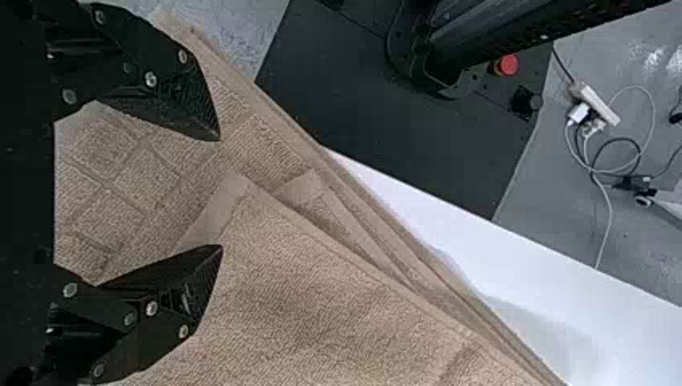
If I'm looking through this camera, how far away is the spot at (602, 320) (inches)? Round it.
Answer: 12 inches
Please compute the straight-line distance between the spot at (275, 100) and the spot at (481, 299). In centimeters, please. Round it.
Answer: 52 centimeters
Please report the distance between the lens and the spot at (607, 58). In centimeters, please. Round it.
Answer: 120 centimeters
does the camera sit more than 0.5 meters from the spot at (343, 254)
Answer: No
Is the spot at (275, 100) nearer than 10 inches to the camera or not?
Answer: No
